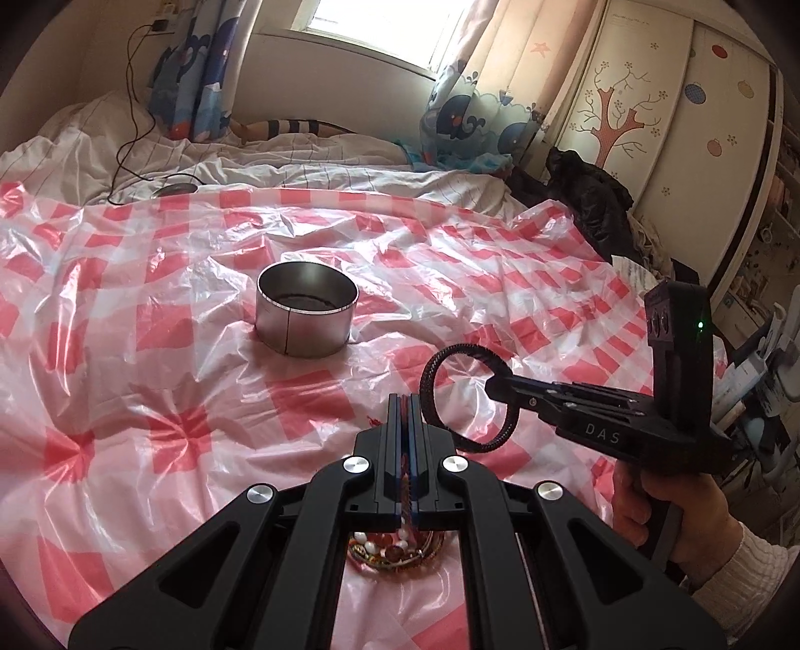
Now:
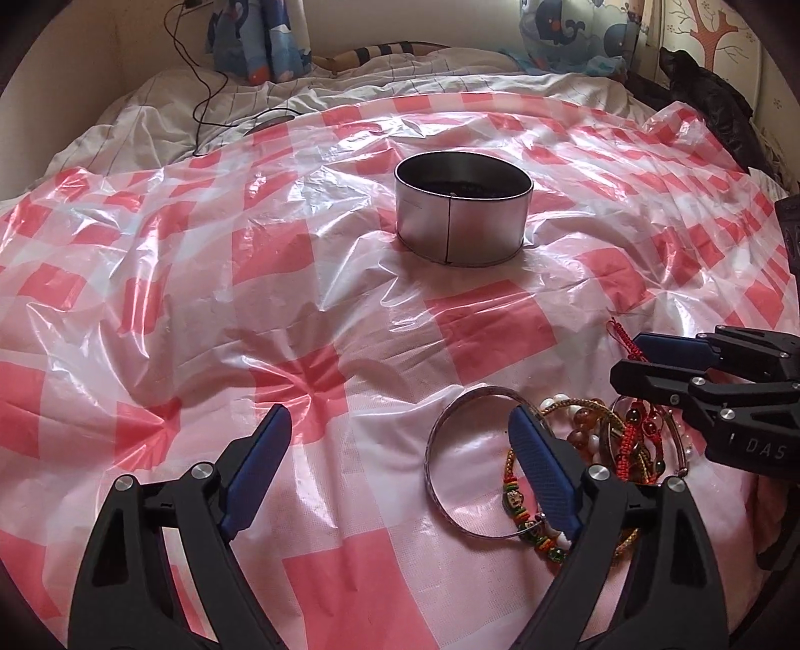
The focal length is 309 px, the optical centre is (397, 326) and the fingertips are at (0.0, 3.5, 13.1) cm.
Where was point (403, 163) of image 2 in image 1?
[264, 272]
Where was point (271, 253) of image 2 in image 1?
[164, 330]
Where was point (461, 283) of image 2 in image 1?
[293, 370]
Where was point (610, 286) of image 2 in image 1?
[410, 376]
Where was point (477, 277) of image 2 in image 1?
[305, 366]
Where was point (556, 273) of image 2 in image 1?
[365, 367]
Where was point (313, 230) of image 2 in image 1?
[195, 316]
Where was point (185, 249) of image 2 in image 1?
[99, 308]
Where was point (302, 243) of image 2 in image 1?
[186, 326]
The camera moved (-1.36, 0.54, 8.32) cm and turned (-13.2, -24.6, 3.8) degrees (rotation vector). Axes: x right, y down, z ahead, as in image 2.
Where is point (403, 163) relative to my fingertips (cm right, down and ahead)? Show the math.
Same point in image 1: (264, 272)
Lens distortion: too large to triangulate
Estimated depth ≈ 21.1 cm
Right of the camera ≈ 0.5 cm
Down from the camera ≈ -12.3 cm
Offset = (right, down, depth) - fingertips = (0.5, -12.3, 21.1) - (0.0, 3.5, 13.1) = (0.5, -15.8, 8.0) cm
Would closing now pinch that exact spot? no
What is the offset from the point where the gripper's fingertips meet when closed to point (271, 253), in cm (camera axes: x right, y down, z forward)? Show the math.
Same point in image 1: (164, 330)
Lens distortion: too large to triangulate
Estimated depth ≈ 18.9 cm
Right of the camera ≈ -8.3 cm
Down from the camera ≈ -4.8 cm
Offset = (right, down, depth) - fingertips = (-8.3, -4.8, 18.9) - (0.0, 3.5, 13.1) = (-8.3, -8.3, 5.8) cm
Would closing now pinch that exact spot? no
